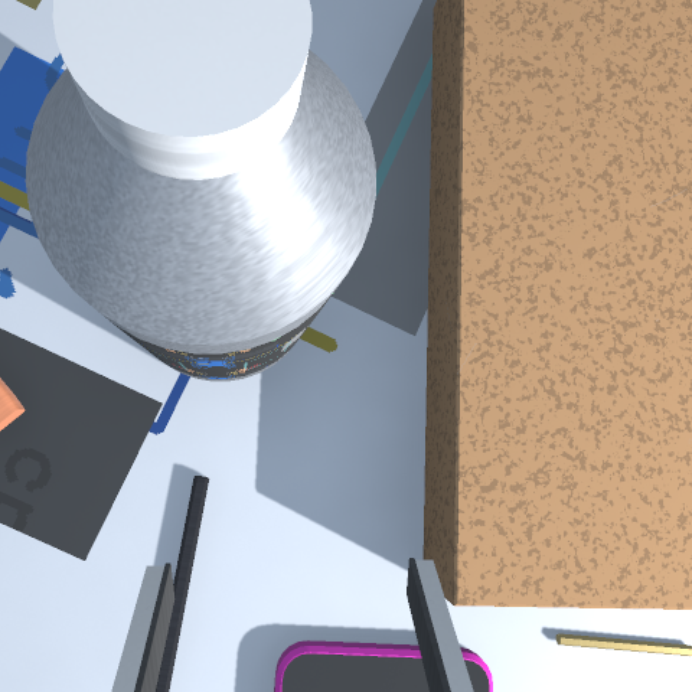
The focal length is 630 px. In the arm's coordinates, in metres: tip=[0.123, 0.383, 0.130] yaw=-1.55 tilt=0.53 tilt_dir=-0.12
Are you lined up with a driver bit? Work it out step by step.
Driver bit: pixel (183, 578)
Where the gripper would land: (268, 511)
Gap right in the picture ≈ -0.028 m
Gap up in the picture ≈ -0.020 m
Picture right, in the arm's axes = (cos(yaw), sin(yaw)) = (cos(-1.55), sin(-1.55)) = (0.021, -1.000)
Picture up, in the arm's axes = (-sin(yaw), cos(yaw)) = (1.000, 0.021)
Move = gap right × picture right + gap up × picture up = -0.028 × (0.021, -1.000) + (-0.020) × (1.000, 0.021) = (-0.021, 0.028) m
Goal = tip + move = (0.123, 0.383) + (-0.021, 0.028) = (0.102, 0.411) m
Distance to move = √((-0.021)² + 0.028²) = 0.035 m
Lined up (within 0.02 m)? 0.035 ≥ 0.02, so no
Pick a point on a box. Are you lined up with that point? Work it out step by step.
Box: pixel (594, 304)
Where the gripper would land: (268, 511)
Gap right in the picture ≈ 0.105 m
Gap up in the picture ≈ 0.067 m
Picture right, in the arm's axes = (cos(yaw), sin(yaw)) = (cos(-1.55), sin(-1.55)) = (0.021, -1.000)
Picture up, in the arm's axes = (-sin(yaw), cos(yaw)) = (1.000, 0.021)
Move = gap right × picture right + gap up × picture up = 0.105 × (0.021, -1.000) + 0.067 × (1.000, 0.021) = (0.069, -0.104) m
Goal = tip + move = (0.123, 0.383) + (0.069, -0.104) = (0.192, 0.279) m
Distance to move = √(0.069² + (-0.104)²) = 0.125 m
Lined up (within 0.02 m)? 0.125 ≥ 0.02, so no
